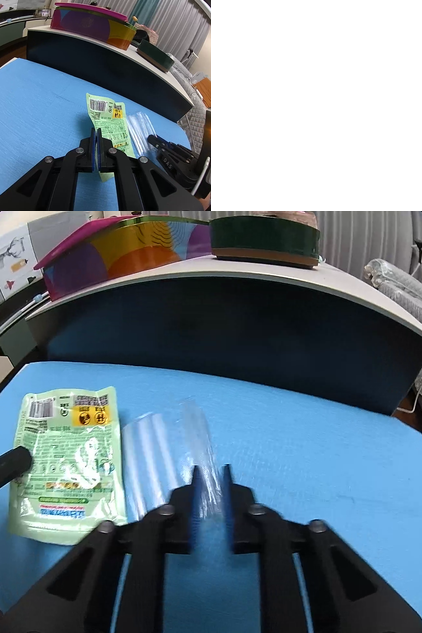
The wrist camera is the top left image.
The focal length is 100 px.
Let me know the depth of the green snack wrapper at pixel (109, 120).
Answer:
The depth of the green snack wrapper at pixel (109, 120) is 158 millimetres.
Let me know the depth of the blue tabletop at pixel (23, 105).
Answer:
The depth of the blue tabletop at pixel (23, 105) is 132 millimetres.
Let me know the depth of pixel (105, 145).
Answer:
The depth of pixel (105, 145) is 92 millimetres.
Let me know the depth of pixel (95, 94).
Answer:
The depth of pixel (95, 94) is 223 millimetres.
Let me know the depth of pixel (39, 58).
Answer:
The depth of pixel (39, 58) is 223 millimetres.
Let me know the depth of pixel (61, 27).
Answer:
The depth of pixel (61, 27) is 192 millimetres.
